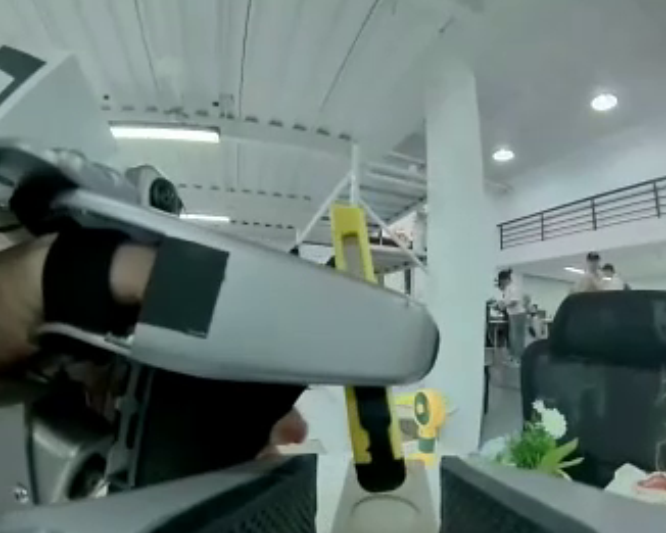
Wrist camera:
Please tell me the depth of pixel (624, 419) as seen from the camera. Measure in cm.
46.6 cm
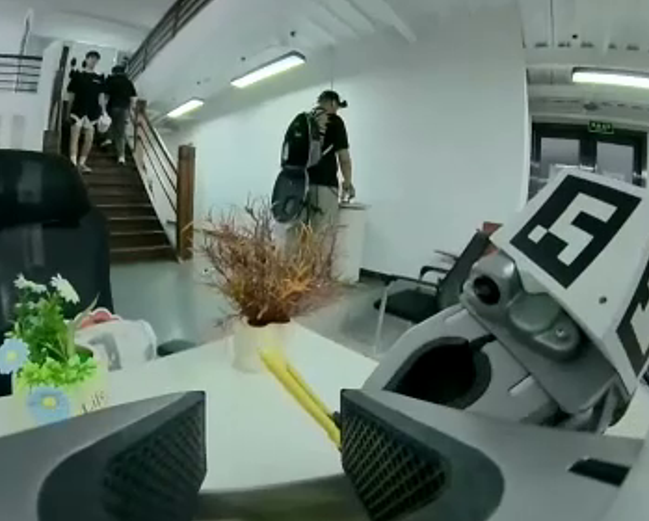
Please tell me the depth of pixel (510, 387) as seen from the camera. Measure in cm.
11.1 cm
